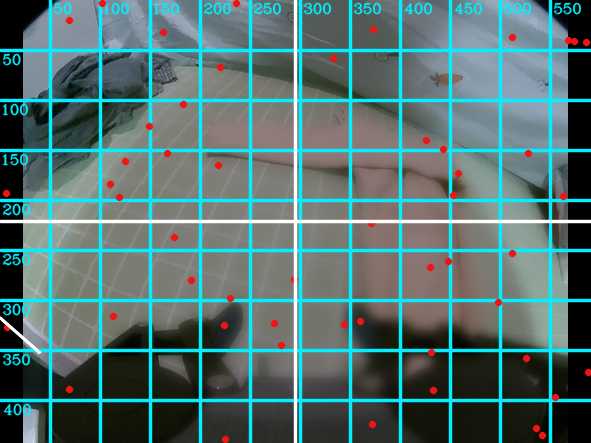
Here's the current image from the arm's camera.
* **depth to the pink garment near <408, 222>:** 31.4 cm.
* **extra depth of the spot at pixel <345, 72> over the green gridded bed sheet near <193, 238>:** 18.7 cm.
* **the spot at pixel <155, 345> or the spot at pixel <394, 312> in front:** The spot at pixel <155, 345>.
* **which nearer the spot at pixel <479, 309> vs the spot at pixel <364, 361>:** The spot at pixel <364, 361>.
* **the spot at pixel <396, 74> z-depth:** 40.1 cm.
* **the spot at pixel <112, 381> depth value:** 4.7 cm.
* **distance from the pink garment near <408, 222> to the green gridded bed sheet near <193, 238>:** 26.5 cm.
